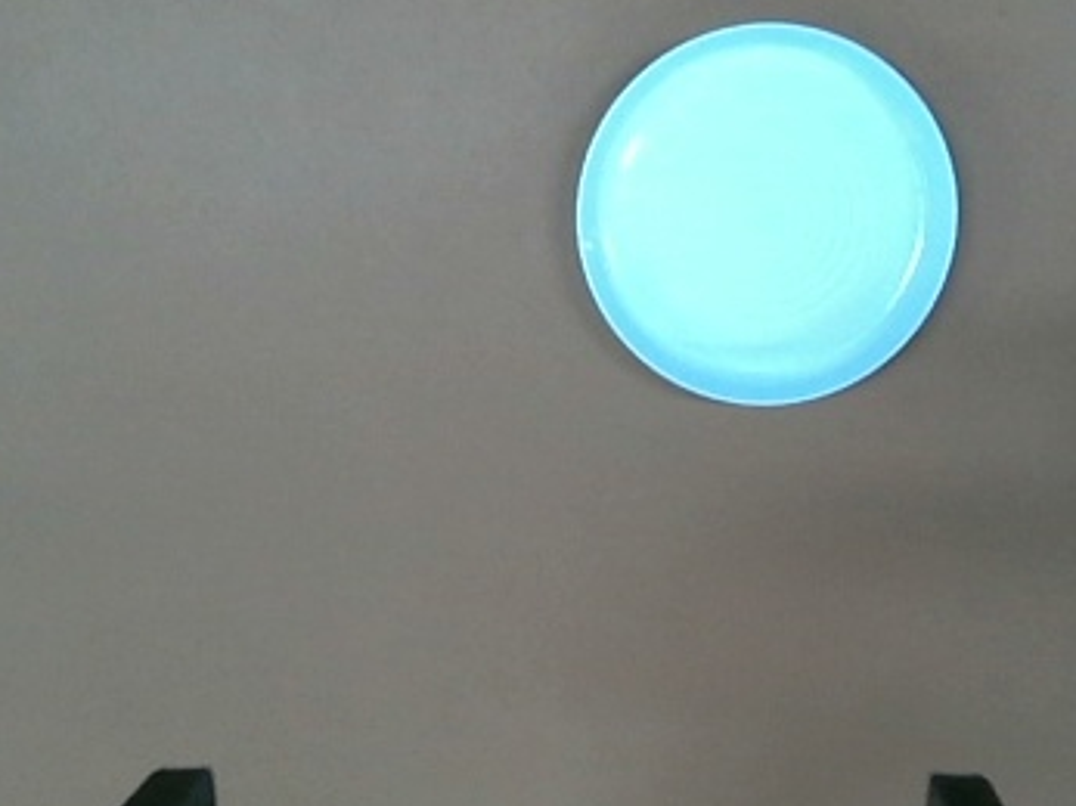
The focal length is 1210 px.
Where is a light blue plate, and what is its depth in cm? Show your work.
Pixel: (770, 196)
Edges: (767, 23), (767, 404)
Apparent size = 404 − 23 = 381 px
True size ≈ 18.6 cm
Distance = focal length × true size / apparent size = 1210 × 18.6 / 381 = 59.1 cm
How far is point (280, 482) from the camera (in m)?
0.639
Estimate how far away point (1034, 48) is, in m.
0.590
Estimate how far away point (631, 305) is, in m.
0.606
